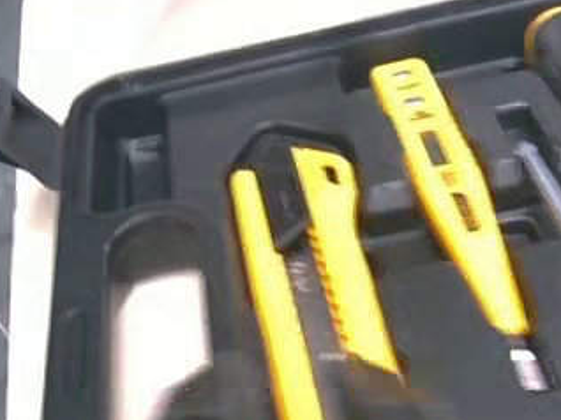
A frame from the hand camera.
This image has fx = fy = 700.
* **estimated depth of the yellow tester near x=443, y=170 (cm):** 19.5
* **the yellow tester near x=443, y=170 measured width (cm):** 1.7
